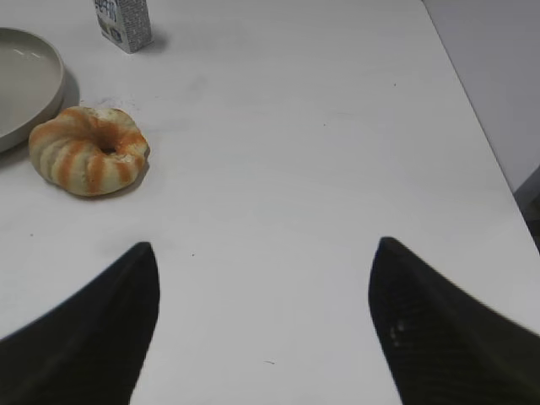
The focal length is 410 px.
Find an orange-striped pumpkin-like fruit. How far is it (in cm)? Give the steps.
Position in the image: (88, 150)
Edge pixels: (30, 148), (145, 155)
Size in pixels = √((145 - 30)² + (155 - 148)²) = 115 px
Physical size ≈ 10.9 cm
Depth = focal length · physical size / size in pixels = 410 · 10.9 / 115 = 38.9 cm
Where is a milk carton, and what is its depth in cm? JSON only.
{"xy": [123, 23], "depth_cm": 52.3}
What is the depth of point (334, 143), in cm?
46.7
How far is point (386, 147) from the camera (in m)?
0.462
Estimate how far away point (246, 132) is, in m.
0.478
